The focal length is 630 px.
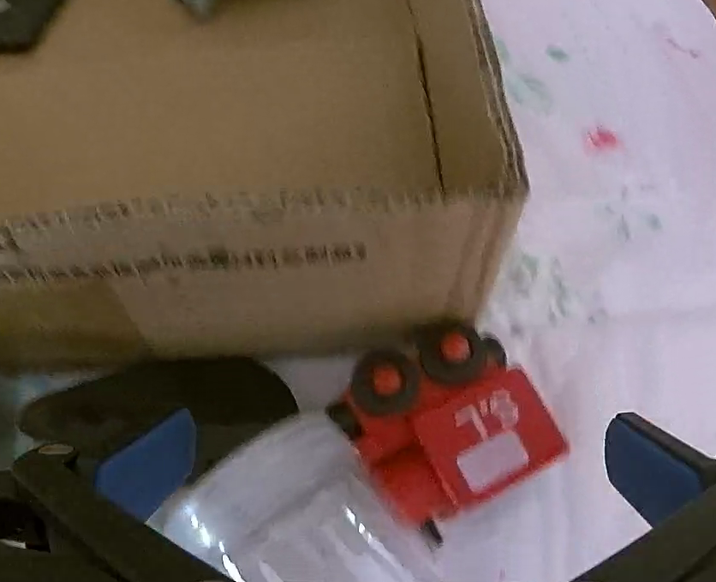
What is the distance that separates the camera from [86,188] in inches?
8.33

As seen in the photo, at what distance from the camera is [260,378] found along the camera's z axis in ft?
0.598

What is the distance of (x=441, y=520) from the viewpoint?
0.573ft

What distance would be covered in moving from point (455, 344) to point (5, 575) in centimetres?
13.1

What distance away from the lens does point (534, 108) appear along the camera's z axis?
0.835 feet

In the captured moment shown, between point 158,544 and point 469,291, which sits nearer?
point 158,544

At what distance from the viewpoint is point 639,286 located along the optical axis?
0.704ft

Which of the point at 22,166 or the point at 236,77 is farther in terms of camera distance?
the point at 236,77

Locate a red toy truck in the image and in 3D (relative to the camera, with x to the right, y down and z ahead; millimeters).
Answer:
(450, 424), at (24, 35, 161)

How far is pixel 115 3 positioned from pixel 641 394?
0.916ft

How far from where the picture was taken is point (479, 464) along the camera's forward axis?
0.516 feet

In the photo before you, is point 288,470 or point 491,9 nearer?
point 288,470

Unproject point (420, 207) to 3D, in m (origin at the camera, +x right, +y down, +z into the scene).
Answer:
(0.013, -0.017, 0.130)

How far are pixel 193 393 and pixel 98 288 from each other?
0.048m

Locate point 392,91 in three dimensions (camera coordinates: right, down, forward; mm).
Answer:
(13, -75, 233)

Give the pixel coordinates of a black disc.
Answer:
(167, 402)

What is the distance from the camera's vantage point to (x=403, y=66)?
9.44 inches

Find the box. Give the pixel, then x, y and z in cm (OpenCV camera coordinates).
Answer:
(122, 225), at (-4.9, -1.3, 12.5)

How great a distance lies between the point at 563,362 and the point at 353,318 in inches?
2.98

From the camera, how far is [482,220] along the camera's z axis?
0.447 feet
